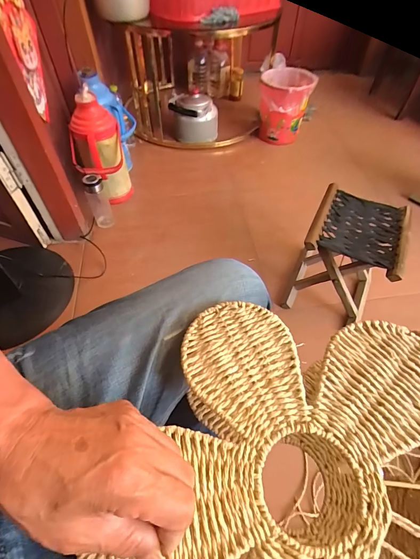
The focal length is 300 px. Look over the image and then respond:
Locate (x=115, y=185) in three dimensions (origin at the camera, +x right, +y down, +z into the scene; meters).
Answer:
(-0.357, -0.359, 1.125)

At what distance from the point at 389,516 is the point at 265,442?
0.102 m

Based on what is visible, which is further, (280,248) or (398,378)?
(280,248)

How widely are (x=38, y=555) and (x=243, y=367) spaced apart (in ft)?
0.744

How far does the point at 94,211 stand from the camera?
3.717 feet

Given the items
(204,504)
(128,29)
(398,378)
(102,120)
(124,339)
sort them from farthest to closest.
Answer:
(128,29)
(102,120)
(124,339)
(398,378)
(204,504)

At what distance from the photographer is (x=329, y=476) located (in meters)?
0.333

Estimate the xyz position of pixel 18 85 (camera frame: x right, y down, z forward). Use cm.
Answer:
(-45.3, -45.9, 70.1)

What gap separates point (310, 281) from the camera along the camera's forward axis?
2.877 ft

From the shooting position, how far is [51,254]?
38.75 inches

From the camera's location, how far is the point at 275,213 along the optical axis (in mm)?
1152

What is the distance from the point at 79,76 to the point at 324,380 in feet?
4.024

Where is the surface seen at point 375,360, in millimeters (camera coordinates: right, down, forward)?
(163, 79, 292)

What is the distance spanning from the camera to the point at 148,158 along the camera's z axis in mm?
1364

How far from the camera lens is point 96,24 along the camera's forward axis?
1138mm

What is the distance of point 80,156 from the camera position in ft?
3.397

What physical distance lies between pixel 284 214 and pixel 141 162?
69.2 centimetres

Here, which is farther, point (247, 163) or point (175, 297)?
point (247, 163)

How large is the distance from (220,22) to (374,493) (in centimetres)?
143.7

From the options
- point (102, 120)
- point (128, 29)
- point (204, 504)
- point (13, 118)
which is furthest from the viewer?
point (128, 29)

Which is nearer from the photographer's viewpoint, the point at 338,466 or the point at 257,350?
the point at 257,350

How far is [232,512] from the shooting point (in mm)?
234

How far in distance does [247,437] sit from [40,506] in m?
0.159
